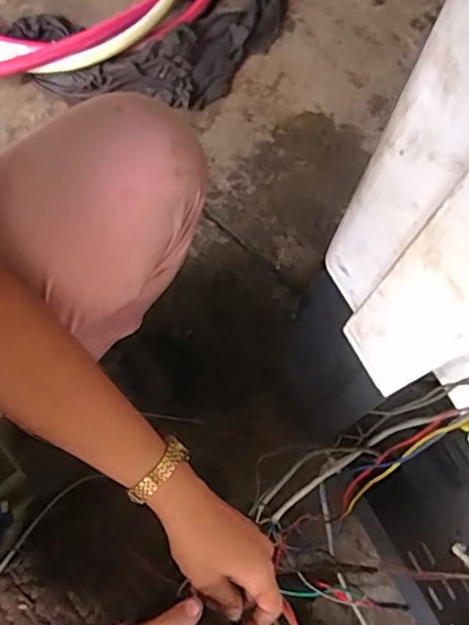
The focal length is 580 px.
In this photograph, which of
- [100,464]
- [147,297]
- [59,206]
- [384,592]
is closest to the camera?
[59,206]

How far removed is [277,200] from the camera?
0.895 metres

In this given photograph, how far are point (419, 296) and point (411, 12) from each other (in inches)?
33.94

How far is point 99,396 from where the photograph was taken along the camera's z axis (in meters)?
0.419

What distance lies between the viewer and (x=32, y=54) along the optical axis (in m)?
0.872

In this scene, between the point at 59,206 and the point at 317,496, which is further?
the point at 317,496

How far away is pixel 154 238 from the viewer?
42.2 cm

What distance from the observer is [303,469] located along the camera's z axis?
2.146 feet

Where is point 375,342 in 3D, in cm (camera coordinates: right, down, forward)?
(10.2, 2.2, 43.0)

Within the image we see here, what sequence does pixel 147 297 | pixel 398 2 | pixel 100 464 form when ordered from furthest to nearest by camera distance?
pixel 398 2 → pixel 147 297 → pixel 100 464

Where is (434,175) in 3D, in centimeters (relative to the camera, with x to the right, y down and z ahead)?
(10.5, -7.2, 32.0)

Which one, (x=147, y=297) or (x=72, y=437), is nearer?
(x=72, y=437)

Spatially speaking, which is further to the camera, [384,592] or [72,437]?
[384,592]

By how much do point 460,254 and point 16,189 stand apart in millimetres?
275

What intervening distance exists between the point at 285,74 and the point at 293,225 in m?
0.275

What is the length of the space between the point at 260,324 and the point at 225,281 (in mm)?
81

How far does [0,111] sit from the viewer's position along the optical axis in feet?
2.980

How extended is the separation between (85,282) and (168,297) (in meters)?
0.402

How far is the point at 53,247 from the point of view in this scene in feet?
1.311

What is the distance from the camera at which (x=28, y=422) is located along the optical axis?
1.326 ft

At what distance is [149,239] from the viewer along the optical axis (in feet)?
1.373

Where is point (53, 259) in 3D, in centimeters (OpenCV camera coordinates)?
(-12.7, -3.7, 40.4)

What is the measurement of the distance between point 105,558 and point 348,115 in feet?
2.461
